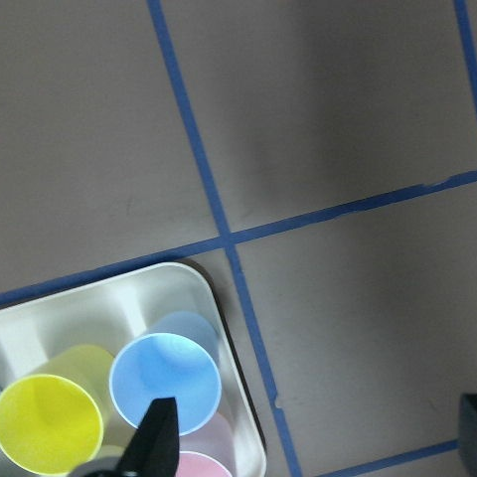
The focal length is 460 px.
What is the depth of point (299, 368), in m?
0.39
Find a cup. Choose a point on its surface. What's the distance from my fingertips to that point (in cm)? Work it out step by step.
Where the fingertips would meet: at (315, 405), depth ~ 16.0 cm
Cup: at (51, 414), depth ~ 35.2 cm
Forward = object depth - fingertip depth = 35.2 - 16.0 = 19.2 cm
Right of the fingertips ~ -18.9 cm
Down from the fingertips ~ 7.8 cm
Total distance = sqrt(forward**2 + right**2 + down**2) = sqrt(19.2**2 + (-18.9)**2 + 7.8**2) = 28.0 cm
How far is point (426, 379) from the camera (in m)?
0.40
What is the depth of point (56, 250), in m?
0.37
